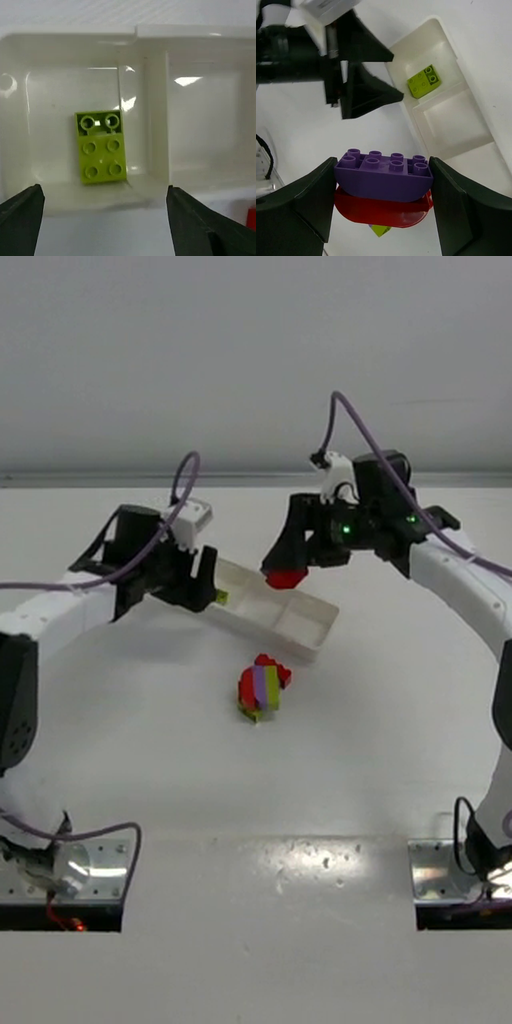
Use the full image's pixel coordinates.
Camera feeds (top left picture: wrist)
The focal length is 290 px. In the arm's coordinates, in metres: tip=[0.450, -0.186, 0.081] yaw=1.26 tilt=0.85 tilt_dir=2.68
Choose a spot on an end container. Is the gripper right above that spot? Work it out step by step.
End container: at (18, 142)
Where the gripper would land: (95, 183)
Offset right in the picture ≈ -0.049 m
Offset up in the picture ≈ 0.027 m
Picture right, in the arm's axes = (cos(yaw), sin(yaw)) = (cos(1.26), sin(1.26)) = (0.306, 0.952)
Picture up, in the arm's axes = (-sin(yaw), cos(yaw)) = (-0.952, 0.306)
Move = offset right · picture right + offset up · picture up = -0.049 · (0.306, 0.952) + 0.027 · (-0.952, 0.306) = (-0.041, -0.038) m
Target = tip + move = (0.450, -0.186) + (-0.041, -0.038) = (0.409, -0.224) m
Length of the move = √((-0.041)² + (-0.038)²) = 0.056 m
Lined up (within 0.02 m)? 0.056 ≥ 0.02, so no
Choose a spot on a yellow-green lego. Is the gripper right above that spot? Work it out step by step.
Yellow-green lego: at (102, 147)
Where the gripper would land: (95, 183)
Offset right in the picture ≈ 0.006 m
Offset up in the picture ≈ 0.024 m
Picture right, in the arm's axes = (cos(yaw), sin(yaw)) = (cos(1.26), sin(1.26)) = (0.306, 0.952)
Picture up, in the arm's axes = (-sin(yaw), cos(yaw)) = (-0.952, 0.306)
Move = offset right · picture right + offset up · picture up = 0.006 · (0.306, 0.952) + 0.024 · (-0.952, 0.306) = (-0.021, 0.013) m
Target = tip + move = (0.450, -0.186) + (-0.021, 0.013) = (0.429, -0.173) m
Length of the move = √((-0.021)² + 0.013²) = 0.025 m
Lined up (within 0.02 m)? 0.025 ≥ 0.02, so no
